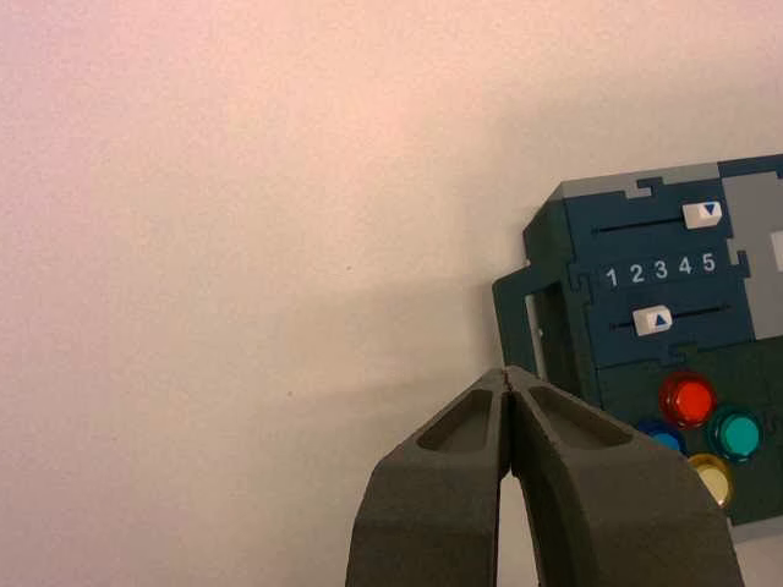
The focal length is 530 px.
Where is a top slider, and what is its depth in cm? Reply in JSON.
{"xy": [704, 214], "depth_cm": 29.7}
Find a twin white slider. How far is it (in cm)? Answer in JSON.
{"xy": [653, 321], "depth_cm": 28.7}
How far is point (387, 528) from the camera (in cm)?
7.0
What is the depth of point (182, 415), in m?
0.35
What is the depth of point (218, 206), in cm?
36.7
